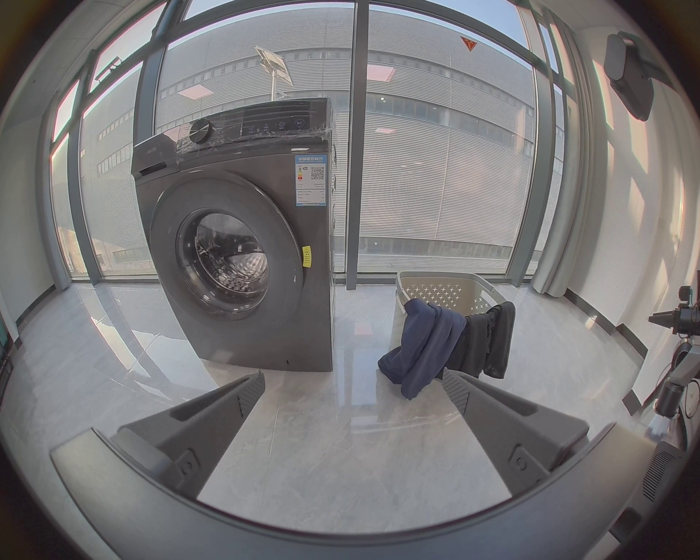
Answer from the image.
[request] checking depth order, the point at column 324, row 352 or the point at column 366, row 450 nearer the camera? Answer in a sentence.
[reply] Of the point at column 324, row 352 and the point at column 366, row 450, the camera is closer to the point at column 366, row 450.
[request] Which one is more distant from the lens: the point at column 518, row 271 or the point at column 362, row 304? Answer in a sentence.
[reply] Depth comparison of the point at column 518, row 271 and the point at column 362, row 304: the farther is the point at column 518, row 271.
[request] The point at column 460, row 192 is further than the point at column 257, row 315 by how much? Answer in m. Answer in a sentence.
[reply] The distance from the camera to the point at column 460, row 192 exceeds that to the point at column 257, row 315 by 0.630 m.
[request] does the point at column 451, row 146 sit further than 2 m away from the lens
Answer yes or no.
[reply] No.
